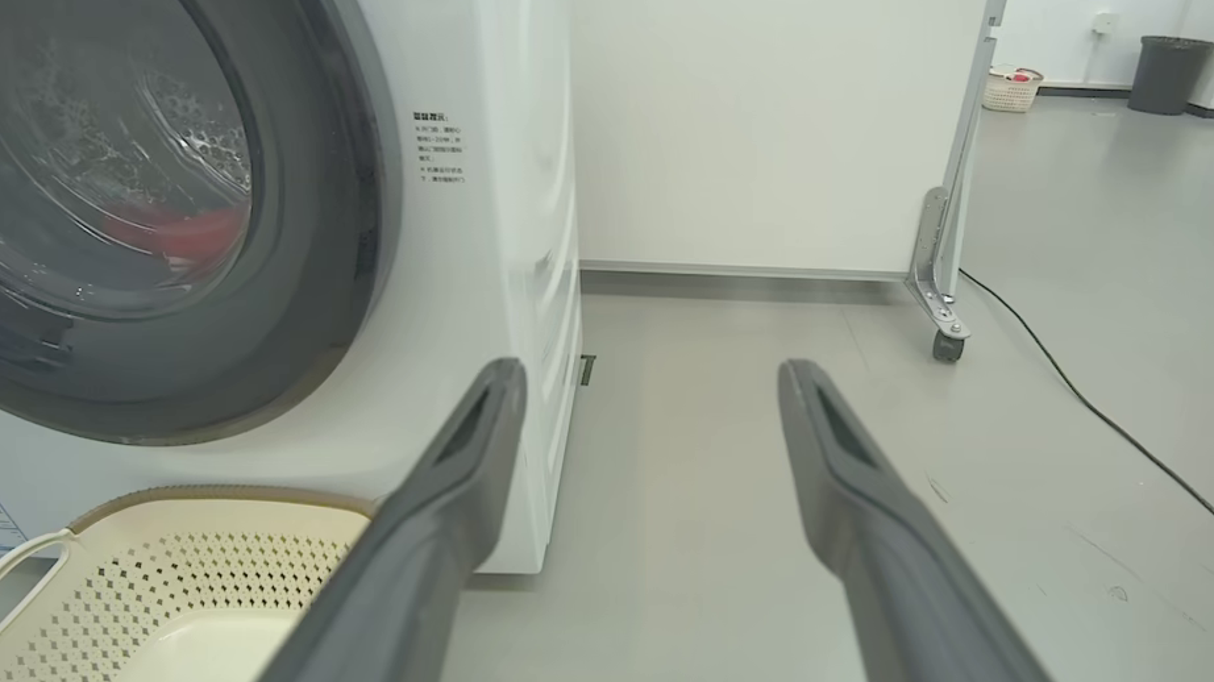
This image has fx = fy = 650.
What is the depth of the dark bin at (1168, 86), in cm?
220.8
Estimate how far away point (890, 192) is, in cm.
100.6
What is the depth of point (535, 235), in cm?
54.1
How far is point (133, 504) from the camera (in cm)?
53.5
